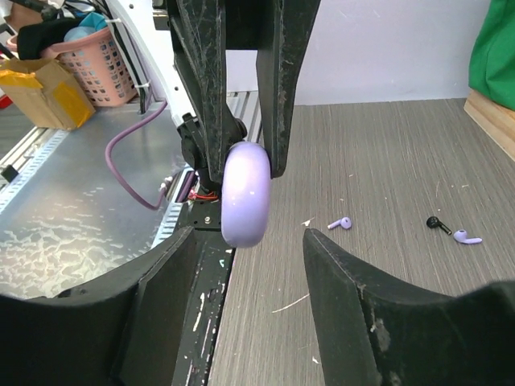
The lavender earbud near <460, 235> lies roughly 14.7 in from the fingertips.
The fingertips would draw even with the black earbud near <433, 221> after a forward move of 6.5 in.
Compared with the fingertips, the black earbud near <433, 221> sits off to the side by 9.7 in right.
